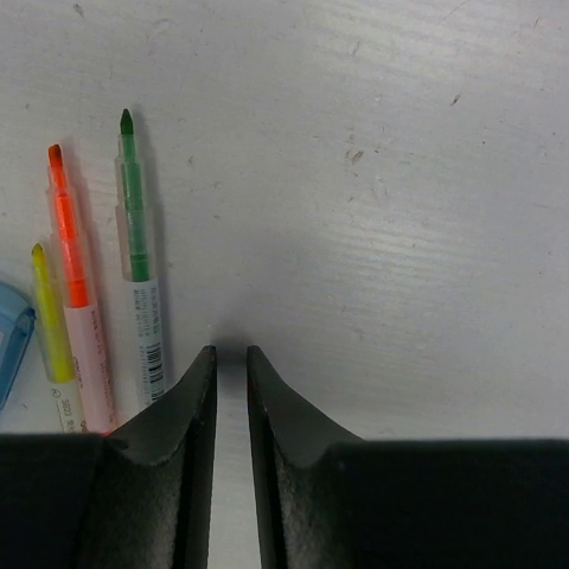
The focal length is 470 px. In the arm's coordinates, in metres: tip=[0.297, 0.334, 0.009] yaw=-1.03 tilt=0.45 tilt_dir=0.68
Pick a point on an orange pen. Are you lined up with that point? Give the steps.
Orange pen: pixel (70, 273)
Spot straight below the gripper: (232, 347)
Offset right in the image ~ -0.045 m
Offset up in the image ~ 0.027 m
Image right, in the arm's axes = (cos(yaw), sin(yaw)) = (cos(-1.03), sin(-1.03)) = (0.515, -0.857)
Image up, in the arm's axes = (-sin(yaw), cos(yaw)) = (0.857, 0.515)
Move = offset right * image right + offset up * image up = -0.045 * (0.515, -0.857) + 0.027 * (0.857, 0.515) = (0.000, 0.052) m
Target = tip + move = (0.297, 0.334) + (0.000, 0.052) = (0.297, 0.386) m
Length of the move = sqrt(0.000**2 + 0.052**2) = 0.052 m
Lined up (within 0.02 m)? 0.052 >= 0.02, so no
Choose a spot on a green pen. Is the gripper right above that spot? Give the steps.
Green pen: pixel (133, 236)
Spot straight below the gripper: (232, 347)
Offset right in the image ~ -0.028 m
Offset up in the image ~ 0.038 m
Image right, in the arm's axes = (cos(yaw), sin(yaw)) = (cos(-1.03), sin(-1.03)) = (0.515, -0.857)
Image up, in the arm's axes = (-sin(yaw), cos(yaw)) = (0.857, 0.515)
Move = offset right * image right + offset up * image up = -0.028 * (0.515, -0.857) + 0.038 * (0.857, 0.515) = (0.018, 0.044) m
Target = tip + move = (0.297, 0.334) + (0.018, 0.044) = (0.315, 0.378) m
Length of the move = sqrt(0.018**2 + 0.044**2) = 0.048 m
Lined up (within 0.02 m)? 0.048 >= 0.02, so no
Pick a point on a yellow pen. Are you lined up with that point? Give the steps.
Yellow pen: pixel (51, 326)
Spot straight below the gripper: (232, 347)
Offset right in the image ~ -0.055 m
Offset up in the image ~ 0.010 m
Image right, in the arm's axes = (cos(yaw), sin(yaw)) = (cos(-1.03), sin(-1.03)) = (0.515, -0.857)
Image up, in the arm's axes = (-sin(yaw), cos(yaw)) = (0.857, 0.515)
Move = offset right * image right + offset up * image up = -0.055 * (0.515, -0.857) + 0.010 * (0.857, 0.515) = (-0.020, 0.052) m
Target = tip + move = (0.297, 0.334) + (-0.020, 0.052) = (0.277, 0.386) m
Length of the move = sqrt((-0.020)**2 + 0.052**2) = 0.056 m
Lined up (within 0.02 m)? 0.056 >= 0.02, so no
